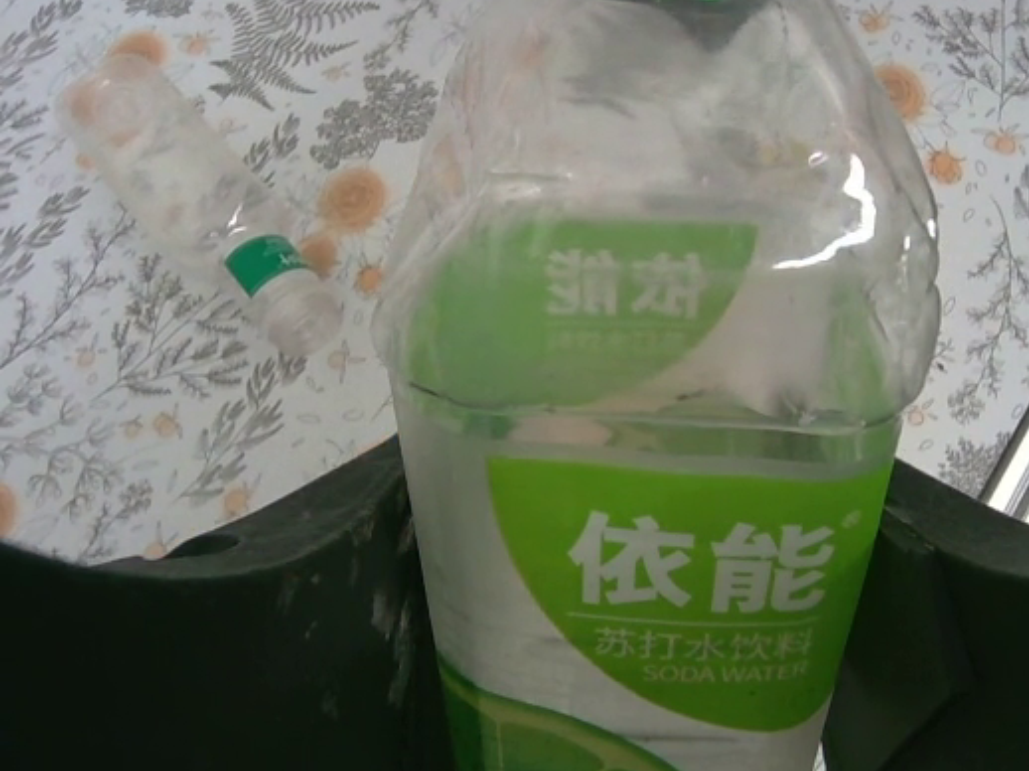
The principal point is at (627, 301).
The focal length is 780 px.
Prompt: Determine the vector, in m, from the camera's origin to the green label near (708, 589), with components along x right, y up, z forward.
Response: [0.008, -0.028, 0.077]

